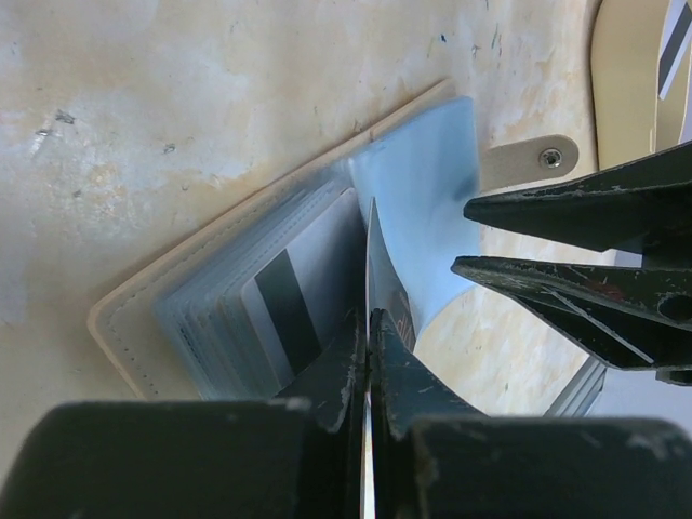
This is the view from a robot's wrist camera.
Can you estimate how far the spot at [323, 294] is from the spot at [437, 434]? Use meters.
0.105 m.
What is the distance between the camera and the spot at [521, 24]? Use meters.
0.227 m.
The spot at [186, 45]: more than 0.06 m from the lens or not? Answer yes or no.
Yes.
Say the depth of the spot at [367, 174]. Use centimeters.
15.4 cm.
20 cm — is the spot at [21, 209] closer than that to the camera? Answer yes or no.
Yes.
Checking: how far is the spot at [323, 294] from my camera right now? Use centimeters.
13.7 cm.
